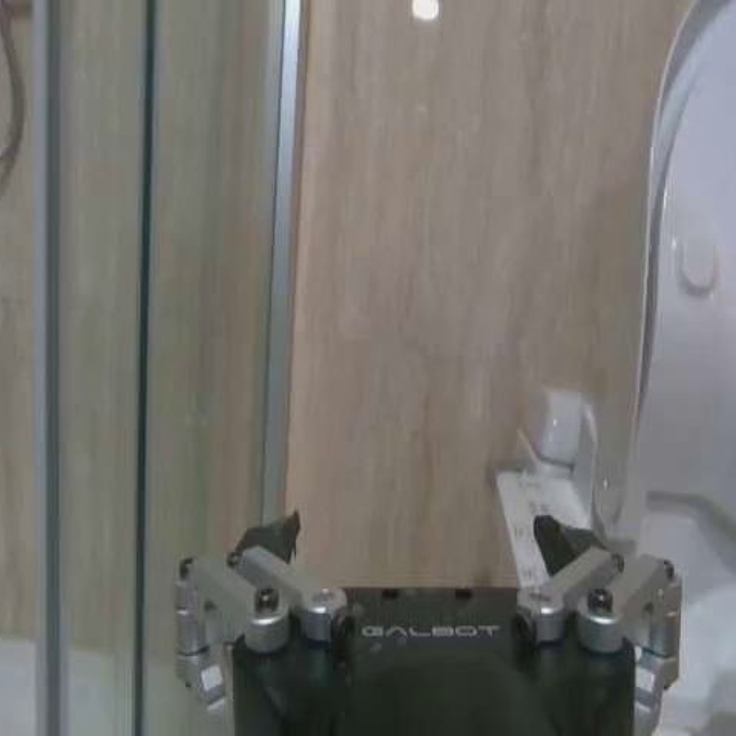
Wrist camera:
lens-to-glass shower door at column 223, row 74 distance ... 595mm
